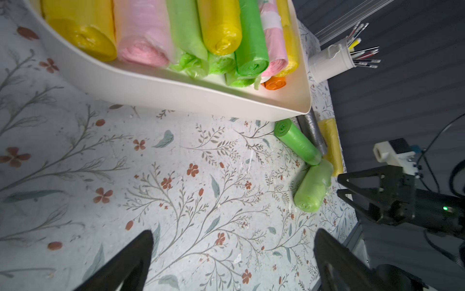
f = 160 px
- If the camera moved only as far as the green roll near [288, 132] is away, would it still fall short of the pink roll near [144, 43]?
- no
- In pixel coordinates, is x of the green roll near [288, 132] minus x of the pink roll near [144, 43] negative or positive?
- positive
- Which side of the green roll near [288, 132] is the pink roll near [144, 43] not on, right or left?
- right
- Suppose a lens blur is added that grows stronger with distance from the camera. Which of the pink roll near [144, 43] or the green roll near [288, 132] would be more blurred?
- the green roll
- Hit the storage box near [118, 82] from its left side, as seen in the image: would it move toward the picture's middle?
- yes
